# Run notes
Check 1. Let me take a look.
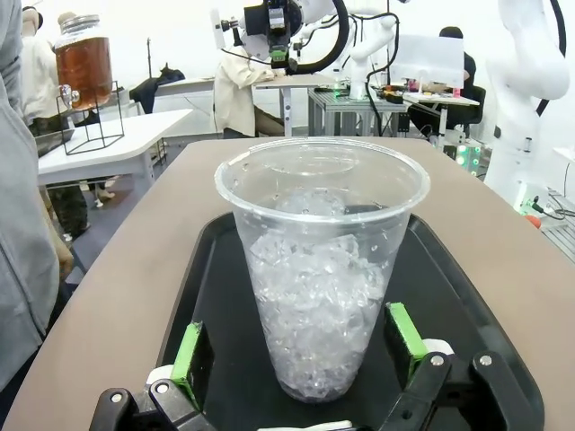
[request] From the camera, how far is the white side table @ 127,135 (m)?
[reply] approximately 0.827 m
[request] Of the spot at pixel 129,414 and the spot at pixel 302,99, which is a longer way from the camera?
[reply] the spot at pixel 302,99
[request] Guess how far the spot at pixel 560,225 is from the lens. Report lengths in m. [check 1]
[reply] approximately 0.596 m
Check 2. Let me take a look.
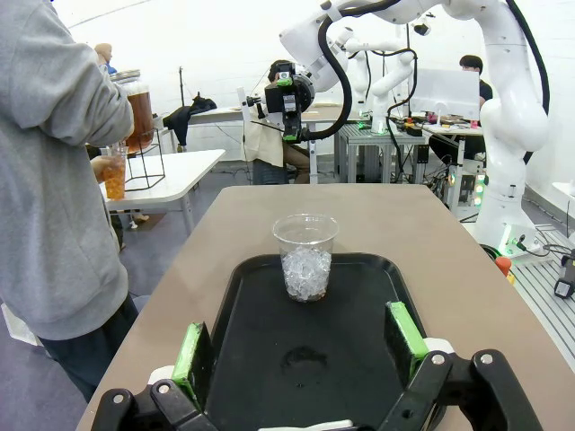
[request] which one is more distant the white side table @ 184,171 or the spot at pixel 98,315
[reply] the white side table @ 184,171
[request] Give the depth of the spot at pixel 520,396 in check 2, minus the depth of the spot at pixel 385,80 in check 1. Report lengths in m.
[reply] -2.444 m
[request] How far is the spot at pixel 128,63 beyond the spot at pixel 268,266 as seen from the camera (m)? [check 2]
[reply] approximately 2.993 m
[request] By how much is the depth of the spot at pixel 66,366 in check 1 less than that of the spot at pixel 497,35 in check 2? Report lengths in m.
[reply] 0.327 m
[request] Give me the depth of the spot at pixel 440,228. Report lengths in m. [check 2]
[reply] approximately 0.650 m
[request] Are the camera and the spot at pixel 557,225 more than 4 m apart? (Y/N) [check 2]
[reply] N
